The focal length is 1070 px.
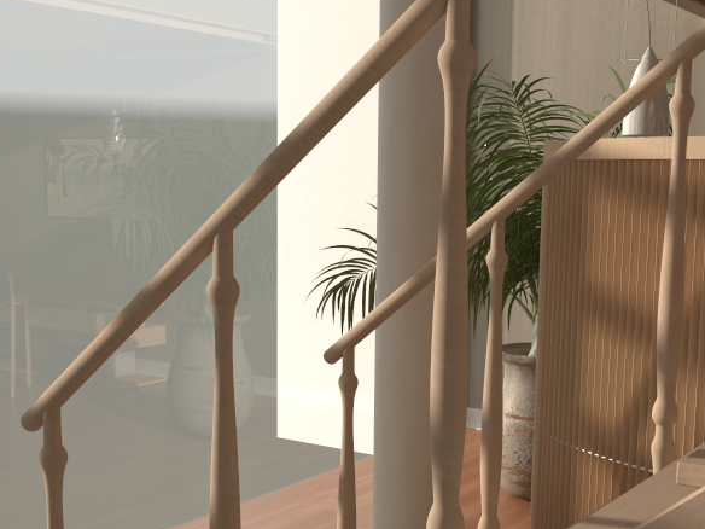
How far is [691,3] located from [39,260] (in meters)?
3.26

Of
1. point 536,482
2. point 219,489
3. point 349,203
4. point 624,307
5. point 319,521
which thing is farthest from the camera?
point 349,203

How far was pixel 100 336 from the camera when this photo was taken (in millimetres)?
1863

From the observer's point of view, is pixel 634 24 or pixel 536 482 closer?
pixel 536 482

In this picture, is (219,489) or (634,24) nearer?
(219,489)

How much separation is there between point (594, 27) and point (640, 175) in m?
3.80

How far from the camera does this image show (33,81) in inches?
157

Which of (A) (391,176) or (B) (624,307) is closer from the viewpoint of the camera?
(B) (624,307)

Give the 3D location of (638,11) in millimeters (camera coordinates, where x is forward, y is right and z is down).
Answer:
(5906, 1569, -1386)

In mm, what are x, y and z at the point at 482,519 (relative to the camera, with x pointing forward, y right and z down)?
(2511, 310, 609)

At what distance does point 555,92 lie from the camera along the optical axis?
20.4 feet

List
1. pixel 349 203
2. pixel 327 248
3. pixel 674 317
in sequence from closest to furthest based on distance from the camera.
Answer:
pixel 674 317 → pixel 327 248 → pixel 349 203

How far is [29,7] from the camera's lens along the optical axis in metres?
3.97

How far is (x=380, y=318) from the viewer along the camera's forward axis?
104 inches

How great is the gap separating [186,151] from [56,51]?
75cm

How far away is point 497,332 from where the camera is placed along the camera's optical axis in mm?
2470

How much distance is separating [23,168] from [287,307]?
1642 mm

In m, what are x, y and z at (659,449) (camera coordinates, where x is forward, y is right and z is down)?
(2.24, 0.66, 0.40)

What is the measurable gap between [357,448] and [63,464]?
3929 mm

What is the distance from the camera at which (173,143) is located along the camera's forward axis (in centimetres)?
457

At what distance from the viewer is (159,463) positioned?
460cm

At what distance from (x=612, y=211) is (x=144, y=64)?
2459 mm

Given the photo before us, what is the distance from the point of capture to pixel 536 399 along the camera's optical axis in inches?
113
